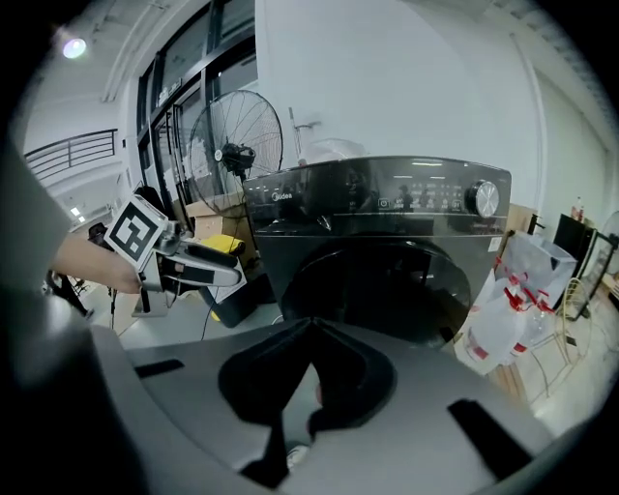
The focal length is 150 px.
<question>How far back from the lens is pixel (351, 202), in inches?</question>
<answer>10 inches</answer>
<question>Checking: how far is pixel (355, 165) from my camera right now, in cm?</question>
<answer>22 centimetres</answer>
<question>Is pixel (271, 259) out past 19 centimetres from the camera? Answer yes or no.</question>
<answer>yes</answer>
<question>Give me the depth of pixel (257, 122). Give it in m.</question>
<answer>0.86 metres</answer>
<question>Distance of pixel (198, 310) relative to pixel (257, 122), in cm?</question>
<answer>162 centimetres</answer>
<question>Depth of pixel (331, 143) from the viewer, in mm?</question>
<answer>360 millimetres</answer>
